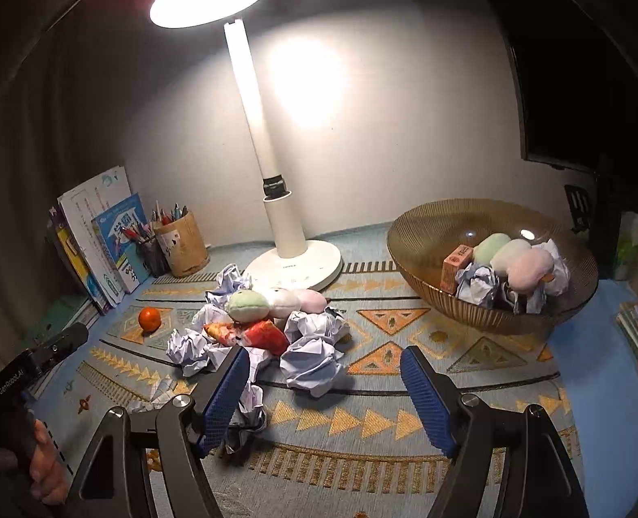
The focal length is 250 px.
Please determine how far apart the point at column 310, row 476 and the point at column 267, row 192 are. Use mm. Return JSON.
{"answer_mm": 358}
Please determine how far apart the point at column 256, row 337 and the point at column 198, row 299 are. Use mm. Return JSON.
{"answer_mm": 223}
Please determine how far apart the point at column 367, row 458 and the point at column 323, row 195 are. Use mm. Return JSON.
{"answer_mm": 387}
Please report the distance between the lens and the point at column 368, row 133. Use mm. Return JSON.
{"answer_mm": 355}
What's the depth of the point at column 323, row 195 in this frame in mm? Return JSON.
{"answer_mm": 427}
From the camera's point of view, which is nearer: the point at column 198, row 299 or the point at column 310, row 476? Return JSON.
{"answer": "point at column 310, row 476"}
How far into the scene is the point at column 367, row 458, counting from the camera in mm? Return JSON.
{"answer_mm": 138}
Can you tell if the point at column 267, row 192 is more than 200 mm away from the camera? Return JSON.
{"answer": true}
